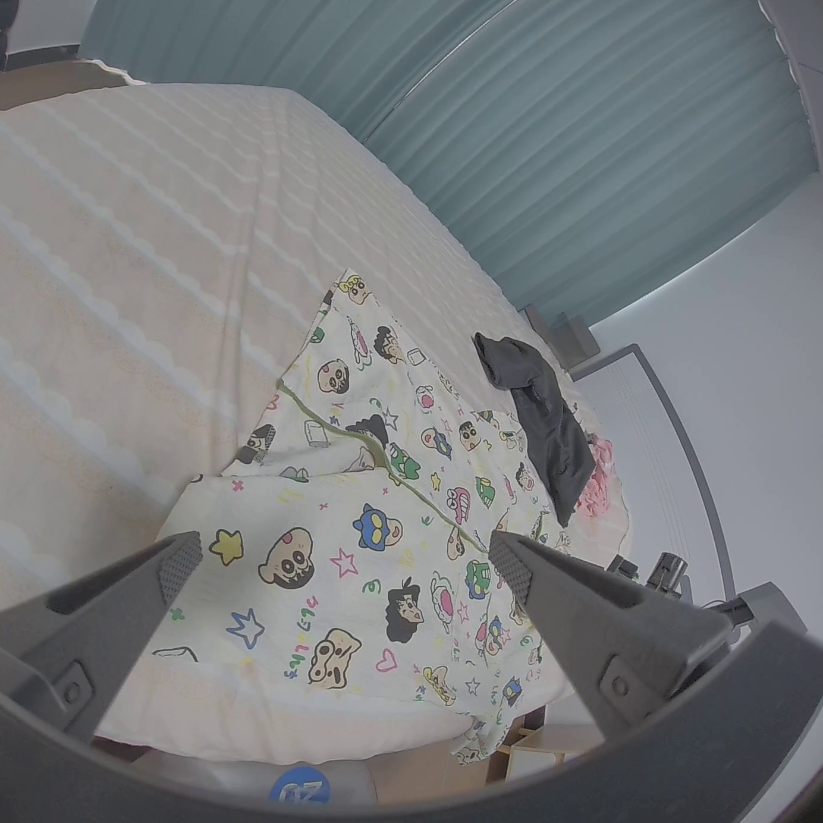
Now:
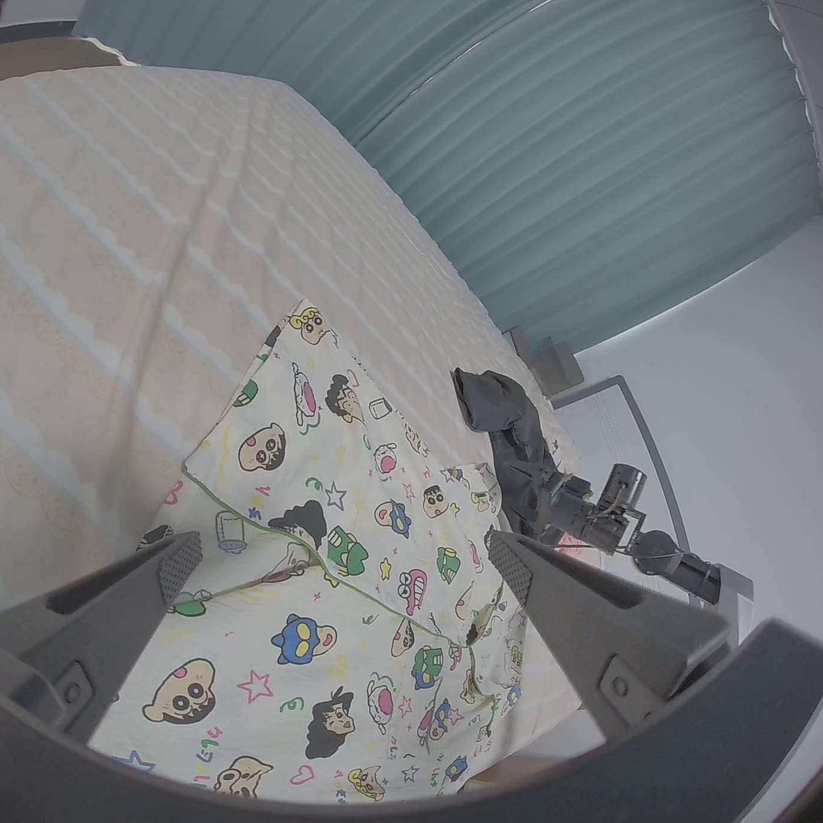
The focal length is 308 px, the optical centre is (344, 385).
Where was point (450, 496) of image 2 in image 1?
[482, 433]
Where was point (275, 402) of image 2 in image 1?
[338, 343]
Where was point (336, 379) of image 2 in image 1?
[381, 330]
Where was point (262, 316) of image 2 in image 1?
[317, 282]
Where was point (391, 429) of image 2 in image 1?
[427, 374]
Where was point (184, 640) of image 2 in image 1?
[290, 505]
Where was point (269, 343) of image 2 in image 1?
[326, 302]
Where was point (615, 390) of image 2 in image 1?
[630, 358]
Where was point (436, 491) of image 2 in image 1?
[470, 426]
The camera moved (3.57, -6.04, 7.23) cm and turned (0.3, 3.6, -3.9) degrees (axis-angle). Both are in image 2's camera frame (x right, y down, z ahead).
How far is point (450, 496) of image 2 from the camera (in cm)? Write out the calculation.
Same point in image 1: (482, 433)
Lens distortion: too large to triangulate
Depth by eye: about 39.9 cm
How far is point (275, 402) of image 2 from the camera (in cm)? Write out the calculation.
Same point in image 1: (338, 343)
Lens distortion: small
Without the rotation = (338, 343) rotated by (-0.3, -3.6, 3.9) degrees = (321, 344)
Parallax in y = 344 - 402 = -58 px
Pixels from centre = 344 - 385 = -41 px
Depth = (focal length * move down - pixels from centre * move ahead) / parallax = (308 * (-6.04) - (-41) * 7.23) / (-58) = (-1860.32 - (-296.43)) / (-58) = -1563.89 / (-58) = 27.0 cm
